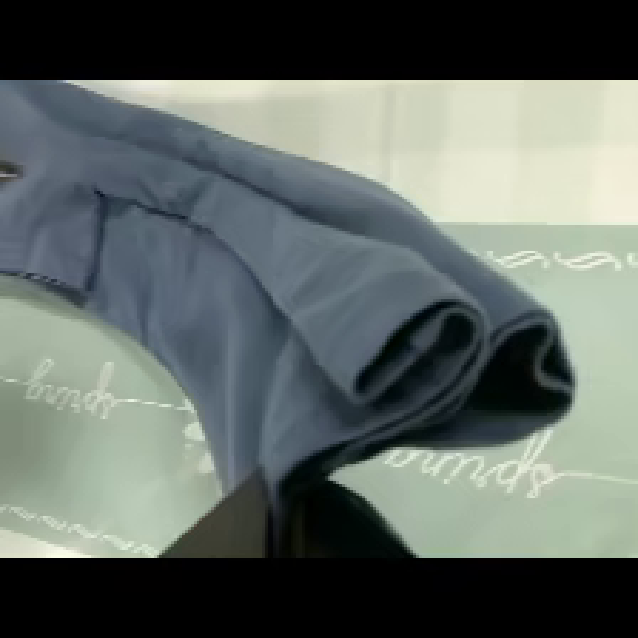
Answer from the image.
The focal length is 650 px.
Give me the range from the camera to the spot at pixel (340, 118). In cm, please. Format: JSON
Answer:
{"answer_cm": 41}
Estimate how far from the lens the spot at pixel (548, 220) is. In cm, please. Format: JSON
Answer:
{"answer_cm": 36}
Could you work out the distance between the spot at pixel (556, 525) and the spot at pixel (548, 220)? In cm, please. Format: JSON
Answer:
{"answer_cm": 17}
